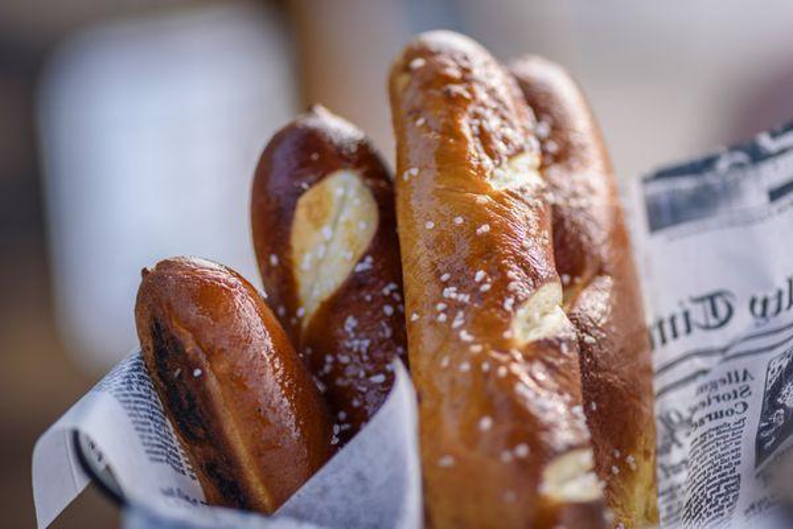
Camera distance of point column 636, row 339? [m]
roughly 0.353 meters
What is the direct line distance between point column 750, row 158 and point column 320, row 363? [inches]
roughly 5.3 inches
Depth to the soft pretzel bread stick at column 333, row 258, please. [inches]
roughly 14.1 inches
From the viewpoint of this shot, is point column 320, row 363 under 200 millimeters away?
no
